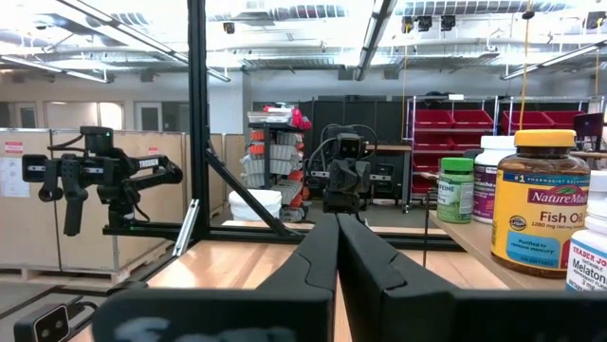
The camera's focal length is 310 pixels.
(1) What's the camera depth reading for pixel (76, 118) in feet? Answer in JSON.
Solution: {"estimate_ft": 16.3}
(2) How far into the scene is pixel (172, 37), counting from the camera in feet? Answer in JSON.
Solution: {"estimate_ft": 13.9}
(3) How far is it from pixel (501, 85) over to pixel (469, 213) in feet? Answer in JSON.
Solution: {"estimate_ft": 17.2}
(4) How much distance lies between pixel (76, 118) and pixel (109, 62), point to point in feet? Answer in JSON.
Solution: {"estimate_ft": 3.5}
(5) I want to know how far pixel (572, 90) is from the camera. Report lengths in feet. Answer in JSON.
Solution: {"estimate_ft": 14.9}
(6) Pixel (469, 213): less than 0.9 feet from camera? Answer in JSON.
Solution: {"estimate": false}
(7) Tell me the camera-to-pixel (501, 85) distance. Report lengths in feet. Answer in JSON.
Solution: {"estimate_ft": 15.4}
